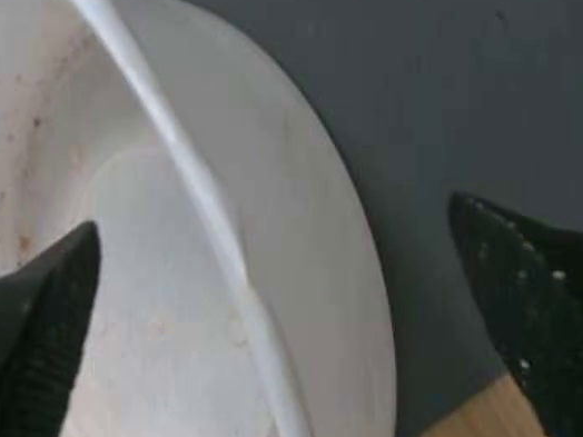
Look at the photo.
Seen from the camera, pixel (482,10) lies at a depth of 172 mm.
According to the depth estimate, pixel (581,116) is 166 mm from the camera.
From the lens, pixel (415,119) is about 189 mm away.
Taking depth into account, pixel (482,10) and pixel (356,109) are 47 mm apart.
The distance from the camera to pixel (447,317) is 198 mm.
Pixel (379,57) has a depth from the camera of 190 mm.
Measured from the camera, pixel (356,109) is 197 mm away.
